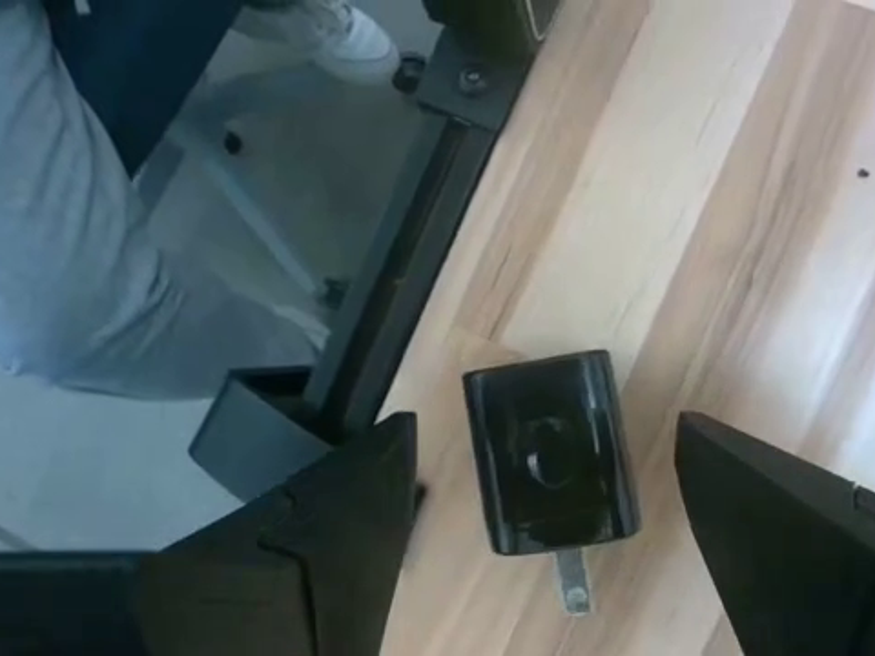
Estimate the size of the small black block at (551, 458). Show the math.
Actual size: about 3.8 cm
Opposite edges: (534, 361), (568, 552)
Size in the image = sqrt((568 - 534)^2 + (552 - 361)^2) = 194 px
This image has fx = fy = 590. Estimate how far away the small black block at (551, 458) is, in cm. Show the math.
Distance = focal length * actual size / size in the image = 590 * 3.8 / 194 = 11.6 cm
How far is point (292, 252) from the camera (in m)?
0.928
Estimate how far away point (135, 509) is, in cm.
98.6
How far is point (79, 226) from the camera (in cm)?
46.2
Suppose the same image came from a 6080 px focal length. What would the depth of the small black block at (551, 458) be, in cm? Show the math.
Distance = focal length * actual size / size in the image = 6080 * 3.8 / 194 = 119.1 cm
